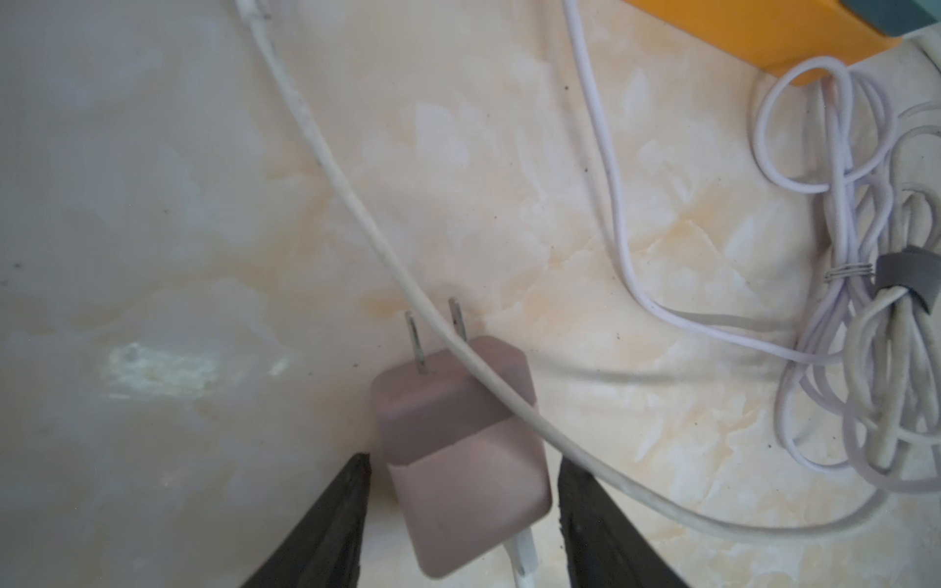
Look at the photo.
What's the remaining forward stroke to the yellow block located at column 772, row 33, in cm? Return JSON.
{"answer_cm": 9.6}
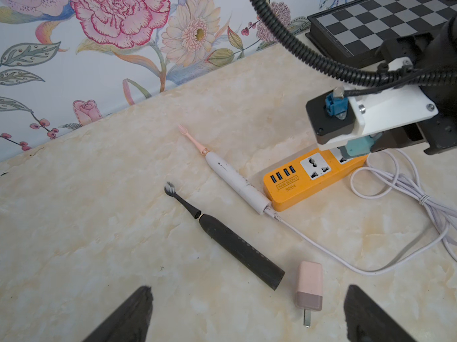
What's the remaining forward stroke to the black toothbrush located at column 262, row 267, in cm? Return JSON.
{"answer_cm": 13.5}
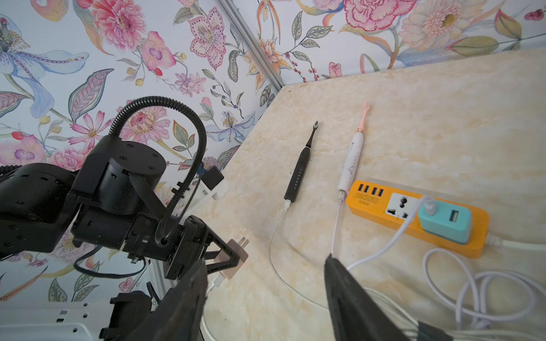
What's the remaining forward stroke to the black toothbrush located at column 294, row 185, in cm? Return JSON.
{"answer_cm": 29.9}
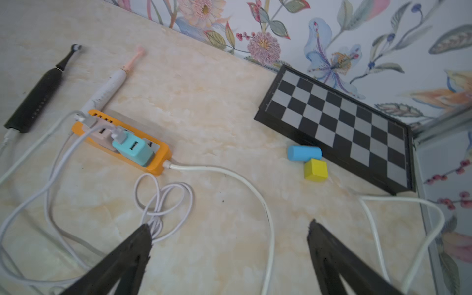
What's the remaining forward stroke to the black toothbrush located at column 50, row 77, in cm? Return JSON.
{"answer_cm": 26.9}
